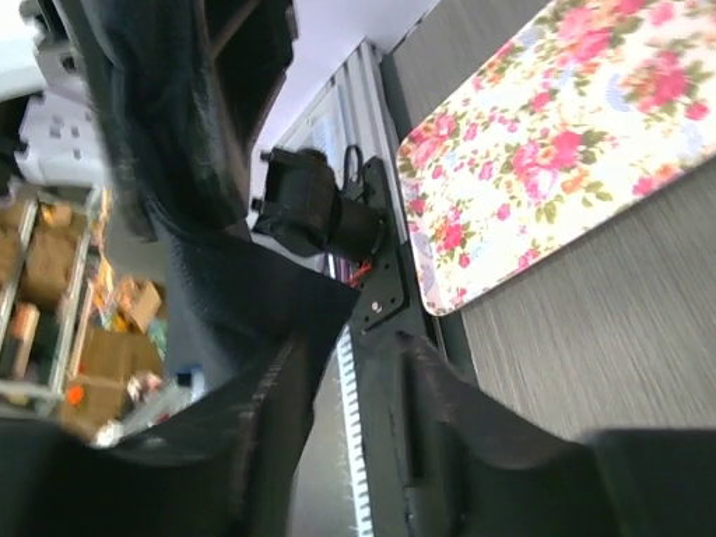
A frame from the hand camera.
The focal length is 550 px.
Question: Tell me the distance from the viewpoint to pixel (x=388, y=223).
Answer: ~573 mm

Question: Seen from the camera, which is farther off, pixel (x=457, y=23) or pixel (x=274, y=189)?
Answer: Pixel (x=457, y=23)

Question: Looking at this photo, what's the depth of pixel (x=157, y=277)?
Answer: ~1885 mm

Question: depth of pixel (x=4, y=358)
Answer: ~3431 mm

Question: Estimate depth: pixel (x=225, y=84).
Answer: ~151 mm

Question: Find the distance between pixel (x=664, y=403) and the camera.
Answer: ~320 mm

